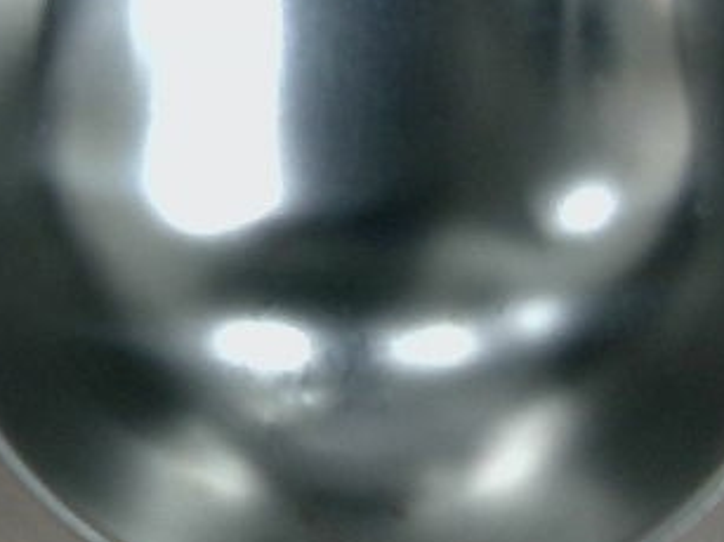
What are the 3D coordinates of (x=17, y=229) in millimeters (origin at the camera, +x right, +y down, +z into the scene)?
(-40, -5, 124)

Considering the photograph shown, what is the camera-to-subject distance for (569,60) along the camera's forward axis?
0.454 ft

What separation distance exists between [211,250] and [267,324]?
0.01 meters

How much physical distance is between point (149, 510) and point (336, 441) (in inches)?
0.89

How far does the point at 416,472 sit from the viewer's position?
127mm

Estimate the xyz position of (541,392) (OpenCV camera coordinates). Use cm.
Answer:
(2.1, 1.4, 13.1)

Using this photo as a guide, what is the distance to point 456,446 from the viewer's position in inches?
5.08

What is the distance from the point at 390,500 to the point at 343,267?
0.093 feet

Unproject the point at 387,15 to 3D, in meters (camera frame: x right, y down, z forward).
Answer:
(0.003, -0.033, 0.139)

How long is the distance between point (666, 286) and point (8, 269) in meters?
0.08

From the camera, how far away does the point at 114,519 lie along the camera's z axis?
0.12 metres

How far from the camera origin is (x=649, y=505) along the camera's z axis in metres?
0.12

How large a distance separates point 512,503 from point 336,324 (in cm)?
2.9

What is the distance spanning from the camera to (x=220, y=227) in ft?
0.44

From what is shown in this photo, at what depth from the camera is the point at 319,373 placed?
0.430ft

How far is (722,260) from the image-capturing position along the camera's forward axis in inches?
5.08

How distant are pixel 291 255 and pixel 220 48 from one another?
0.03 m

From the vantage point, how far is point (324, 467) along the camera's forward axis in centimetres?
12.6
